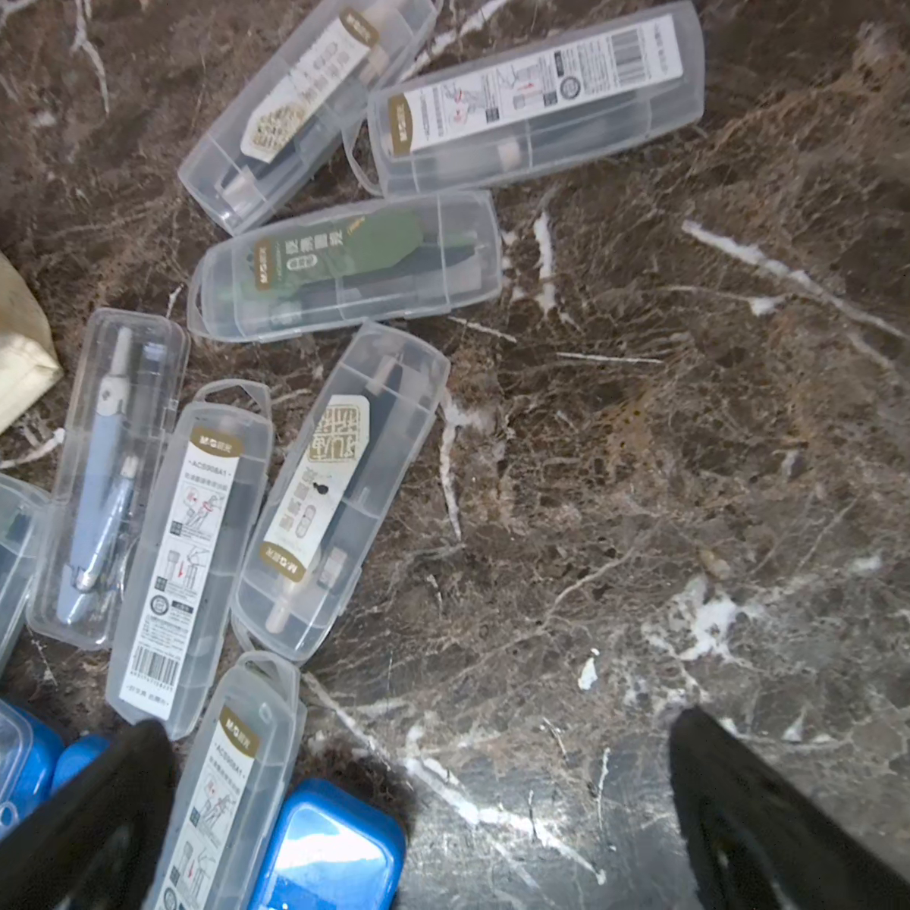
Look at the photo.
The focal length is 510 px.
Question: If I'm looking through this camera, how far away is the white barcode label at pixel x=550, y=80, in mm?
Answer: 194 millimetres.

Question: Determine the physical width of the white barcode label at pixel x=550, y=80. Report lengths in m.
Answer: 0.025 metres.

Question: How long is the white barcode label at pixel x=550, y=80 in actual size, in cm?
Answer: 10.9 centimetres.

